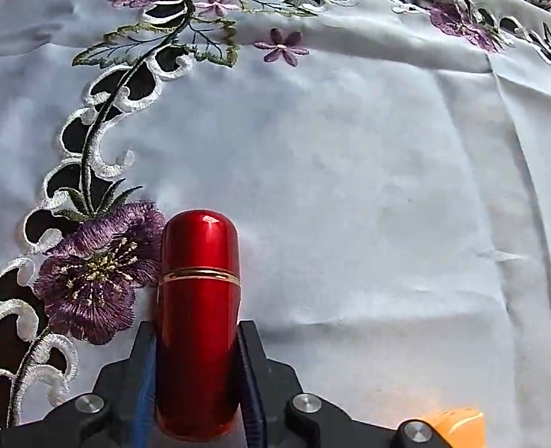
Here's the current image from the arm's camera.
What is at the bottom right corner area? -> It is a bright orange object, only partly in view behind a dark gripper part.
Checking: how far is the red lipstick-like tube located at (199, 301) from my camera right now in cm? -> 10.1 centimeters
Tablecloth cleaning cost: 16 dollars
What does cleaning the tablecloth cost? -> Cleaning the tablecloth costs 16 dollars.
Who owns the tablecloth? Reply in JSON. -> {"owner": null, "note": "can't tell from the photo"}
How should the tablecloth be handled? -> Gently, without snagging the embroidery.
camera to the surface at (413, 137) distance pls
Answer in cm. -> 16.7 centimeters
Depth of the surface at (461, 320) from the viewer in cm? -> 12.9 centimeters
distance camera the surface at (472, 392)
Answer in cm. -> 11.7 centimeters
